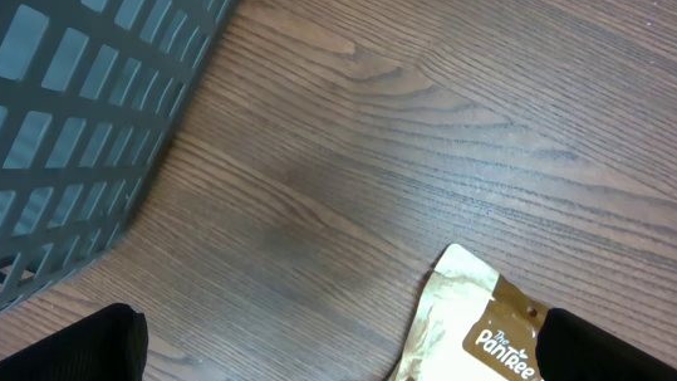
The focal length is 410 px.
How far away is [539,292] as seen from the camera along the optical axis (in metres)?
0.31

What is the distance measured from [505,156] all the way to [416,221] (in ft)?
0.28

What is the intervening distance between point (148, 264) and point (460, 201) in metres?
0.26

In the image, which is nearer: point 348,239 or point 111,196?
point 111,196

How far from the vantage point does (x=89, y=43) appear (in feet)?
0.57

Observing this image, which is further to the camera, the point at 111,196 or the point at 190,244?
the point at 190,244

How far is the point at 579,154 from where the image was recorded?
30.6 centimetres

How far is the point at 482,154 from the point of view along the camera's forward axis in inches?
12.26

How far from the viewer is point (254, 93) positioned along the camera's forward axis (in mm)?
323

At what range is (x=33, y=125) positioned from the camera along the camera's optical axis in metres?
0.17

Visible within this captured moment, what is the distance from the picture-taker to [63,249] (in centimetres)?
23.5

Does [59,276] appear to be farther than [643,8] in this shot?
No

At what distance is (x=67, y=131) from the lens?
0.619 feet

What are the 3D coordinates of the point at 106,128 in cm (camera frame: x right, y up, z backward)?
(-12.7, 3.4, -22.0)

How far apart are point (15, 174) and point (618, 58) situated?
0.38m

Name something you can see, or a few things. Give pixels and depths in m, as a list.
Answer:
- gold-and-brown Pantree pouch (482, 347): 0.298 m

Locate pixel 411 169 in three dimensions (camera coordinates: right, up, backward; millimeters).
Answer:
(56, 17, -316)

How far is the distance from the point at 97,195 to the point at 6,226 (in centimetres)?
7.0
